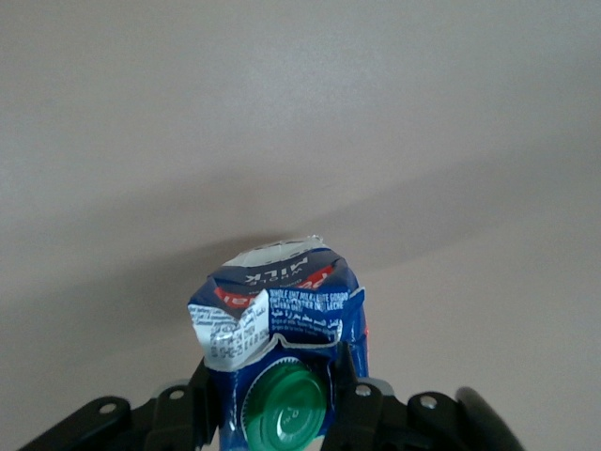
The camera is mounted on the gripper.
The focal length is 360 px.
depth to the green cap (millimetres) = 124
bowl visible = no
